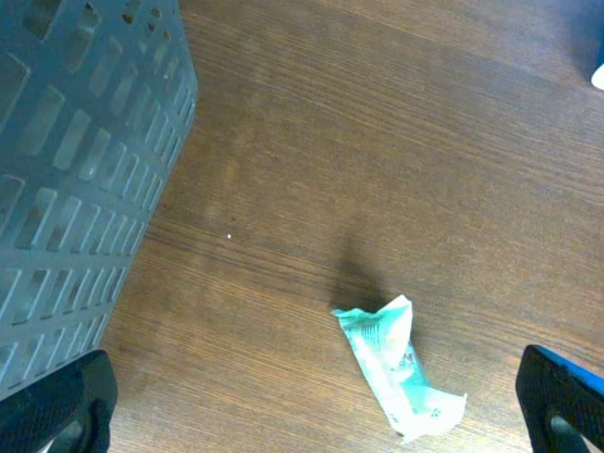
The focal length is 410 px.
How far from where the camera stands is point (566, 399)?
7.5 centimetres

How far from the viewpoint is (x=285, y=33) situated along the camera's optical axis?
397 mm

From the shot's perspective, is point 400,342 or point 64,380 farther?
point 400,342

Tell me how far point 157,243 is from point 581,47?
1.498 ft

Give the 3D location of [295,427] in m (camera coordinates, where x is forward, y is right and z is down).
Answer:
(0.346, -0.006, 0.170)

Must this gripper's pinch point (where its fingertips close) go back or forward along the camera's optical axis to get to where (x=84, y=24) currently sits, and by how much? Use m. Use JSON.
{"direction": "forward", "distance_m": 0.064}

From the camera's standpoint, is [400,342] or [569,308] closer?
[400,342]

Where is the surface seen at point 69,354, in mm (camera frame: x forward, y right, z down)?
(284, -158, 87)

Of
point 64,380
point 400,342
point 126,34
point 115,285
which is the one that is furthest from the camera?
point 115,285

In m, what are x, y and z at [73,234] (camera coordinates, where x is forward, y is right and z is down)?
(0.220, -0.120, 0.004)

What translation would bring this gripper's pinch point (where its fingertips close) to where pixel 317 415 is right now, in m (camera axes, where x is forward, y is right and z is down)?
(0.252, 0.010, 0.128)

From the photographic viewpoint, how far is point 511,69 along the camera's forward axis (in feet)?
1.29

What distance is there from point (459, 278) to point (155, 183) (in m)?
0.28

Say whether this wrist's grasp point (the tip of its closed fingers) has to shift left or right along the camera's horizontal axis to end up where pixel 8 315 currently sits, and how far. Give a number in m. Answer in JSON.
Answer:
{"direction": "left", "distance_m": 0.133}

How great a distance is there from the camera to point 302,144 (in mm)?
381

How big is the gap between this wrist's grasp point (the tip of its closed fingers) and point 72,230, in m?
0.17

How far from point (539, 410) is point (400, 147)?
12.61 inches

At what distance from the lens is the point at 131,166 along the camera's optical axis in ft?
0.87

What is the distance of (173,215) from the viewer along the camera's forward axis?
369mm

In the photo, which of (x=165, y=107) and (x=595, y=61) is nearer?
(x=165, y=107)

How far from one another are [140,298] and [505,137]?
36.8cm

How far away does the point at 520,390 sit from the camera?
0.09m

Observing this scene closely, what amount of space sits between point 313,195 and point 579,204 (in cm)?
25.3

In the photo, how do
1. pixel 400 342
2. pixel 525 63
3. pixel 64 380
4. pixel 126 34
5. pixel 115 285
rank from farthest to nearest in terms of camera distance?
pixel 525 63, pixel 115 285, pixel 400 342, pixel 126 34, pixel 64 380

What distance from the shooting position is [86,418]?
8.7 centimetres

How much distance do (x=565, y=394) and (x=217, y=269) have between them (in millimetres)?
314

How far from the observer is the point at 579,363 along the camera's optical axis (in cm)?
35.5
